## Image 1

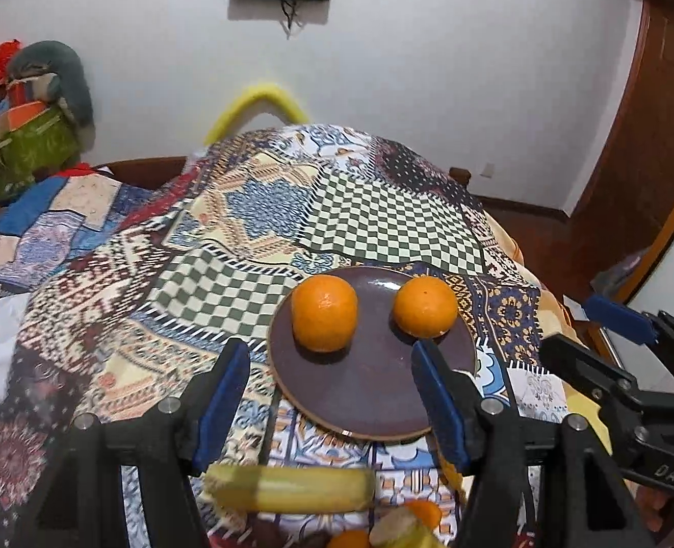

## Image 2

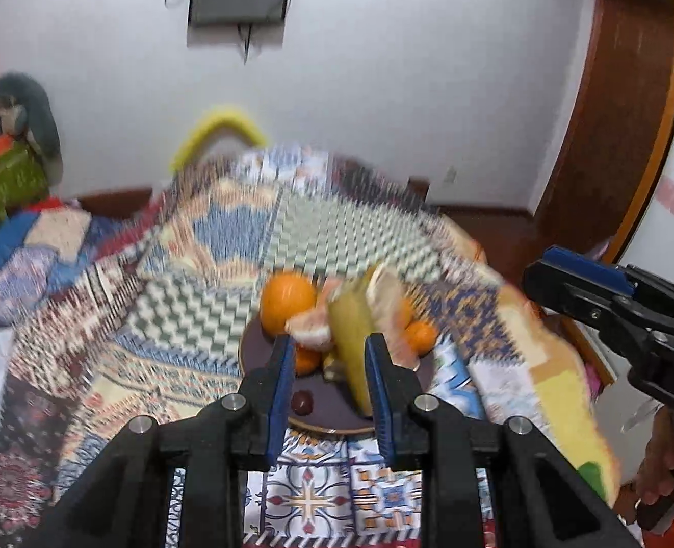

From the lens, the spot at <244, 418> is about 3 inches away.
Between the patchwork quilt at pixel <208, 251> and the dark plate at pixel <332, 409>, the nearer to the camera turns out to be the dark plate.
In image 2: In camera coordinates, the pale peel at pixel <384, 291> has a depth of 11 inches.
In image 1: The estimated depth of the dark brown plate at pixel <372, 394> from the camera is 10 inches.
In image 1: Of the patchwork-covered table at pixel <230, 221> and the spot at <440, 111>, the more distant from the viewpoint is the spot at <440, 111>.
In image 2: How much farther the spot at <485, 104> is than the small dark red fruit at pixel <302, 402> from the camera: 47 inches.
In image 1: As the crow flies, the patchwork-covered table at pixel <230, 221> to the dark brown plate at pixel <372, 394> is 11 inches.
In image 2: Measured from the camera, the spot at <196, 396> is 10 inches away.
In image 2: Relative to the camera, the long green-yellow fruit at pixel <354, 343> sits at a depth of 9 inches.
